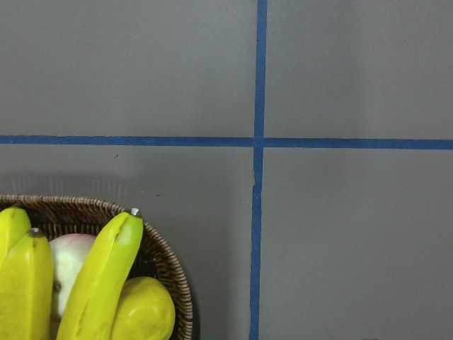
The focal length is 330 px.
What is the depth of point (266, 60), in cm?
34.7
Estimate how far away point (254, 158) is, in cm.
34.9
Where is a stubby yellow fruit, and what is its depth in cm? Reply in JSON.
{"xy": [144, 307], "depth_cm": 28.8}
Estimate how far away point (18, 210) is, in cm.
32.7
